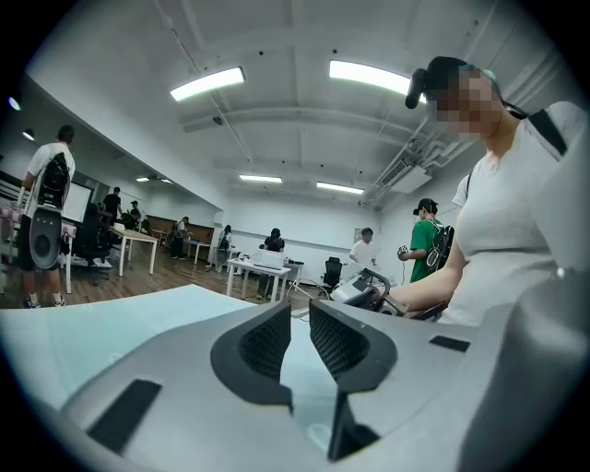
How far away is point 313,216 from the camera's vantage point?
189.12 inches

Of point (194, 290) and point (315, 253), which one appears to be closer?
point (194, 290)

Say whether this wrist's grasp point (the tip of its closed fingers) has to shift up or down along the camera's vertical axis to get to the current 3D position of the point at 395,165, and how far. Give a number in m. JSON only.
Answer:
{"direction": "up", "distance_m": 1.403}

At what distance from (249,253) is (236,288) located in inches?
78.24

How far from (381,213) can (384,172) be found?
8.134 feet

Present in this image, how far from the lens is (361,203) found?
456.9 cm

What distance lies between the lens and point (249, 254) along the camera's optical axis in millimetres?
4675

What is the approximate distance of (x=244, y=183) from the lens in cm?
476.0

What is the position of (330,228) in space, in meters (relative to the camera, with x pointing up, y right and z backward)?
(0.178, 1.136, -4.737)

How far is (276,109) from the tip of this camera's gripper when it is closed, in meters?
2.977

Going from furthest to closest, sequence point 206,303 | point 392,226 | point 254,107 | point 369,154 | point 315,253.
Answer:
1. point 315,253
2. point 392,226
3. point 369,154
4. point 254,107
5. point 206,303

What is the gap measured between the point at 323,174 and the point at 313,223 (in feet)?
5.422

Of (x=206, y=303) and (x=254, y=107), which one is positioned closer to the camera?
(x=206, y=303)

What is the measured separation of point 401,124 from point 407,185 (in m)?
1.370

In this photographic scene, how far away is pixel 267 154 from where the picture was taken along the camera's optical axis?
3415mm

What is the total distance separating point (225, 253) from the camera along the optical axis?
13.088 ft

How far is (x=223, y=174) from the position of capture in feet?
14.135

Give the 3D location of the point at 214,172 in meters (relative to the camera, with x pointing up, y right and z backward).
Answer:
(1.927, -2.649, -3.849)

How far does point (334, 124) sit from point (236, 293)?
12.243ft

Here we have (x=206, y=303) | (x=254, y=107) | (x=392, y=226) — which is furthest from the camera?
(x=392, y=226)

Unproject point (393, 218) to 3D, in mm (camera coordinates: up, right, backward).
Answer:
(468, 2927, -3776)

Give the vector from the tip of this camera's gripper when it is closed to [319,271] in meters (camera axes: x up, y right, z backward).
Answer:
(-1.243, 0.730, -4.477)

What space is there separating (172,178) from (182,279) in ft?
7.568

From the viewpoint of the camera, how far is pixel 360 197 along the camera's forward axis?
14.633 ft

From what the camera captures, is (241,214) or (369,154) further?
(241,214)

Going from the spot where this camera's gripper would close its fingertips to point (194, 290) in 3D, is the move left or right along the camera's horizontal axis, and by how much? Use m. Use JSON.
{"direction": "left", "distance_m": 0.535}

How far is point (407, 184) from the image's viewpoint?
2.607 metres
